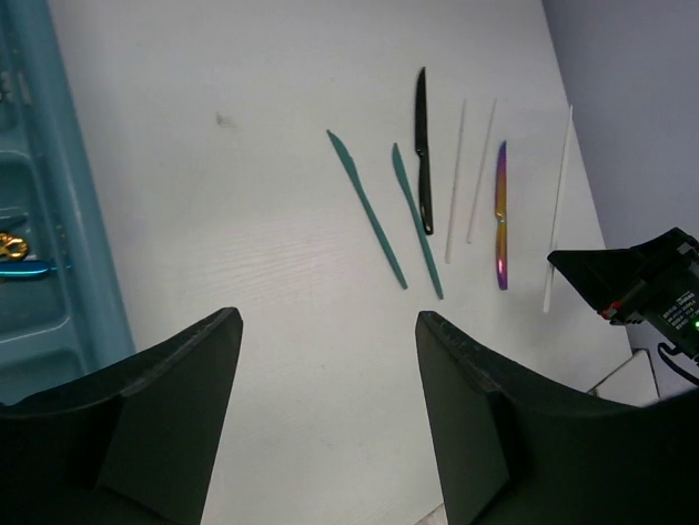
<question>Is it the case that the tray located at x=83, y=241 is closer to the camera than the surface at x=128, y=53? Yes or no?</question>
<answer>Yes</answer>
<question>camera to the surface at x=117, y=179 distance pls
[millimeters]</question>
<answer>336 millimeters</answer>
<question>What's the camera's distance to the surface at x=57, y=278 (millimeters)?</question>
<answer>286 millimeters</answer>
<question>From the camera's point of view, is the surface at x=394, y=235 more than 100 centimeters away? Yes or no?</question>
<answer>No</answer>
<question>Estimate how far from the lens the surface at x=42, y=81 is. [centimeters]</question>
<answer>23.8 centimeters</answer>
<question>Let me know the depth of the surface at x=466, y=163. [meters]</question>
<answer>0.568 meters</answer>
